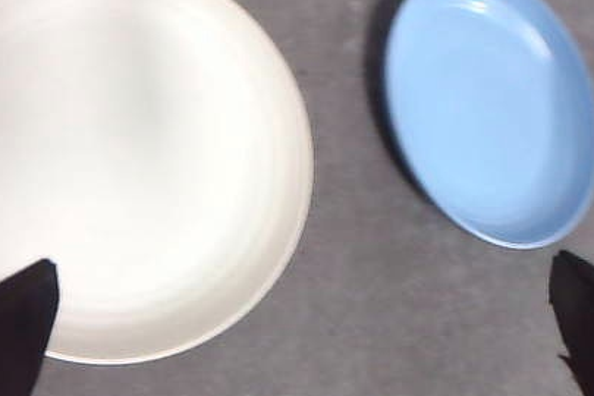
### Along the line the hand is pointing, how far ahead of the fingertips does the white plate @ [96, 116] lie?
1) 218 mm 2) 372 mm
1) 218 mm

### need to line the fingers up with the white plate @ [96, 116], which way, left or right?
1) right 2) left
2) left

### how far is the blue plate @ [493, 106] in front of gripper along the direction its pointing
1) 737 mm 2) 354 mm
2) 354 mm

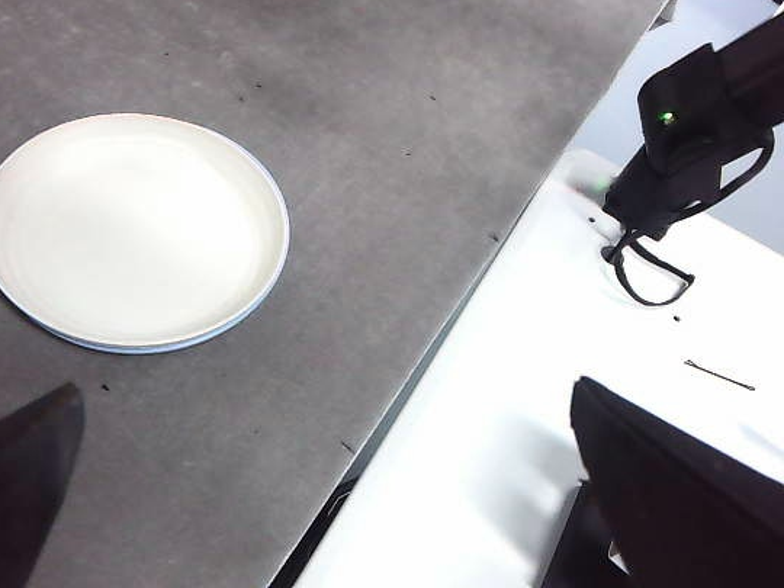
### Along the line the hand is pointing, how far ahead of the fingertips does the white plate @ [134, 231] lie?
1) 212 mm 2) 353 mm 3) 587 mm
2) 353 mm

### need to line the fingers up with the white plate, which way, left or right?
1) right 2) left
2) left

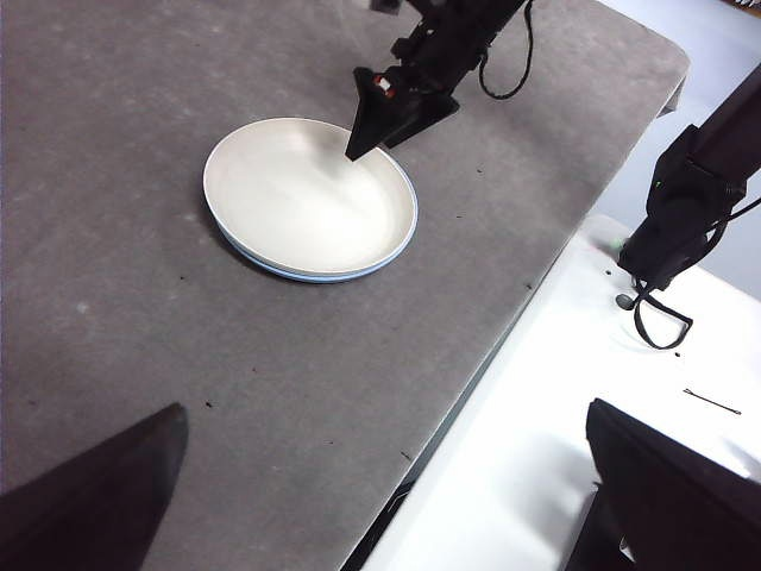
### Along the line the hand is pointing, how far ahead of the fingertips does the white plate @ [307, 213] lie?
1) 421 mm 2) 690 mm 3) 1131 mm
1) 421 mm

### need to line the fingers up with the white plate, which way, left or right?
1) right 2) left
2) left

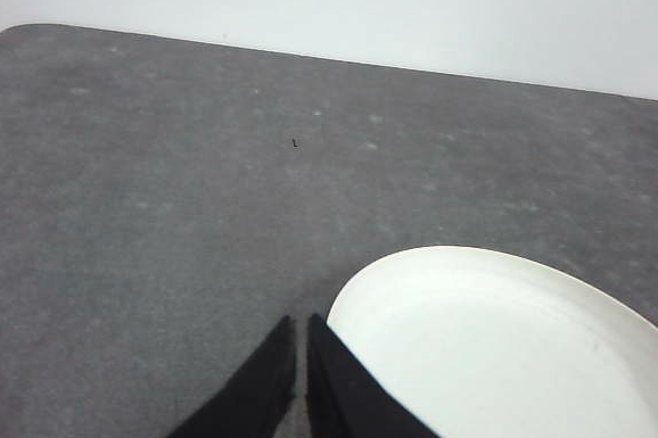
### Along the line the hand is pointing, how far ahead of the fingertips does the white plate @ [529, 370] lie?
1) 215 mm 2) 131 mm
2) 131 mm

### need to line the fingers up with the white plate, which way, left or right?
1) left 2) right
2) right

